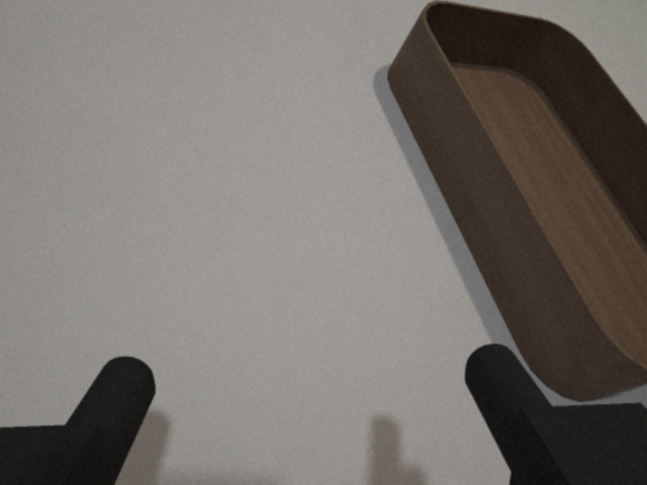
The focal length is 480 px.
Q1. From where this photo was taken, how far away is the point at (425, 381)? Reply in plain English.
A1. The depth is 20.7 centimetres.

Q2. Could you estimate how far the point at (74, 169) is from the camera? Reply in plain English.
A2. About 20.0 centimetres.

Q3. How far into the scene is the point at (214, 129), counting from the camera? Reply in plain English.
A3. Roughly 23.9 centimetres.

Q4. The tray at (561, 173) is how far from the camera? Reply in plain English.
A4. 32.4 centimetres or so.

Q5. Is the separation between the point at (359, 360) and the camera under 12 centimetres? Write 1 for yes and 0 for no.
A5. 0

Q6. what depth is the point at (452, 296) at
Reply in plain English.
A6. The camera is 23.8 centimetres from the point at (452, 296).

